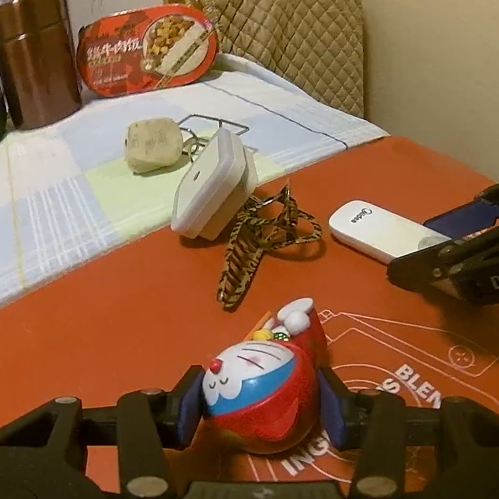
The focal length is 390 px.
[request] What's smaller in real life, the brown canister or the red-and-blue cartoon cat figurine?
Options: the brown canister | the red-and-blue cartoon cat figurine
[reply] the red-and-blue cartoon cat figurine
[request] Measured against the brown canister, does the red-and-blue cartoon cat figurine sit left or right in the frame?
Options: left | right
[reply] right
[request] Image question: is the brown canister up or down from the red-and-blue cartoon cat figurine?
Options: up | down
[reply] up
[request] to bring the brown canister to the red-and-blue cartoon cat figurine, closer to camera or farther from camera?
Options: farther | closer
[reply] closer
